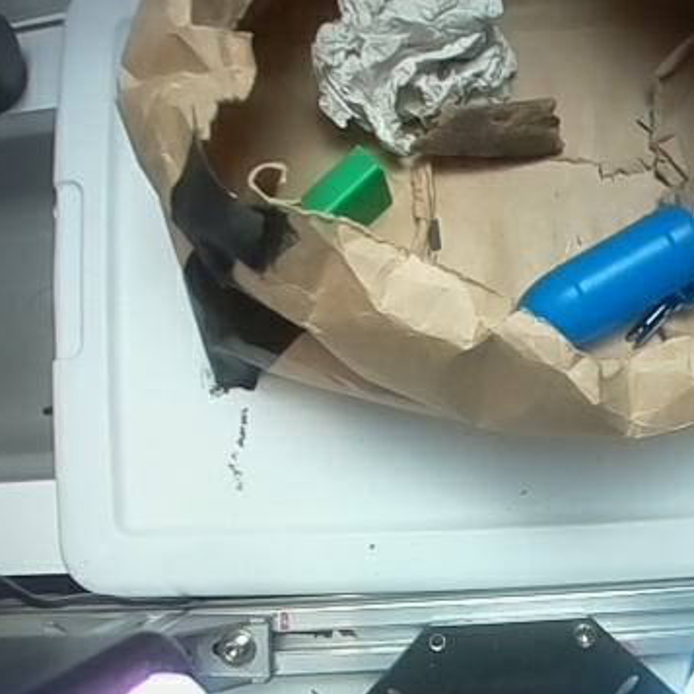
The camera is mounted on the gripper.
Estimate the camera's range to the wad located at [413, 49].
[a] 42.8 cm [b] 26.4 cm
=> b
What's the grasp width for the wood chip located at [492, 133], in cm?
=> 2.2 cm.
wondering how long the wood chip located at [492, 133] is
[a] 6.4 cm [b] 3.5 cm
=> a
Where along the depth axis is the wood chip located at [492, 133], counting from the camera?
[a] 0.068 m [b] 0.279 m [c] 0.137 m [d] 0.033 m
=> b
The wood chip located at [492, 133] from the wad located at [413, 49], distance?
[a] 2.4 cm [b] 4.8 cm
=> b
